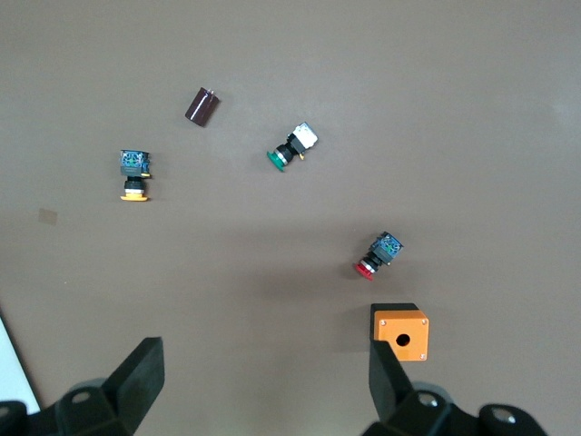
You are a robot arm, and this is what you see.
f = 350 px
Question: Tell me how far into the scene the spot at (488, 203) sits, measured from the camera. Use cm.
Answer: 57.2

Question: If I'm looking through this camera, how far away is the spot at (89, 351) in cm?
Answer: 62.0

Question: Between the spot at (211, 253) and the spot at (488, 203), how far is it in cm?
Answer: 46.6

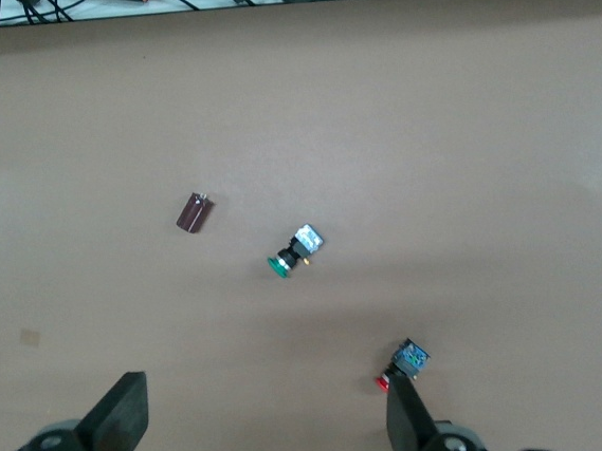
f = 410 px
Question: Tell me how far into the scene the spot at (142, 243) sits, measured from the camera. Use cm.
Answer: 59.3

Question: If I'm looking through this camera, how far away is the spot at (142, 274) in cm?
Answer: 59.4

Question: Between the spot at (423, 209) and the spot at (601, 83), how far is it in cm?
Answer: 29.4

